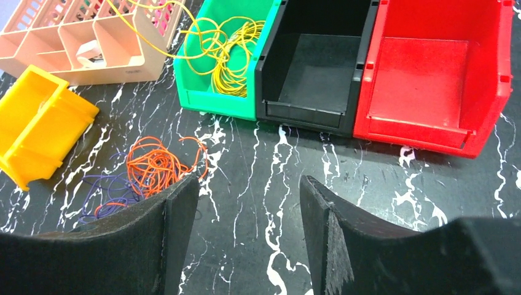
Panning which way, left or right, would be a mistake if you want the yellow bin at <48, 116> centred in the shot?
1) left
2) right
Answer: 2)
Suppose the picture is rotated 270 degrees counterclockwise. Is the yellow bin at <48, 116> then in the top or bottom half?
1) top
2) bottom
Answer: 1)
